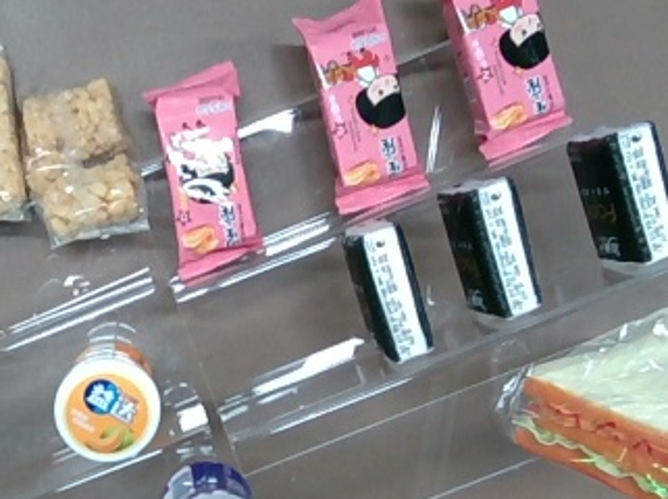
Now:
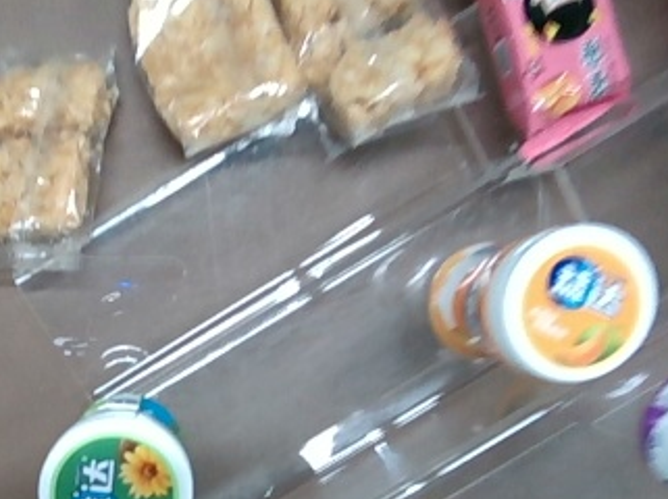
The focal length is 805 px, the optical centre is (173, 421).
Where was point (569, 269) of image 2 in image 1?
[99, 387]
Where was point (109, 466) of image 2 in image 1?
out of view
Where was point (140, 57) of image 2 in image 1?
out of view
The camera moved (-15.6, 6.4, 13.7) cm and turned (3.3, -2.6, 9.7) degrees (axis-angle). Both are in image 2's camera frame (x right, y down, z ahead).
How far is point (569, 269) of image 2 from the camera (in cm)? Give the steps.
In image 1: (99, 387)
Lens distortion: small
With the camera's turn undone = (99, 387) rotated by (-3.3, 2.6, -9.7) degrees = (135, 443)
Disparity in x = 135 - 569 = -434 px
Pixels from centre = 135 - 173 = -38 px
Depth = (focal length * move right - pixels from centre * move ahead) / disparity = (805 * (-15.6) - (-38) * 13.7) / (-434) = (-12558 - (-520.6)) / (-434) = -12037.4 / (-434) = 27.7 cm
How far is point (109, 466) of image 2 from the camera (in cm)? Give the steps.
In image 1: out of view, so can't triangulate
Depth ≈ 28.2 cm
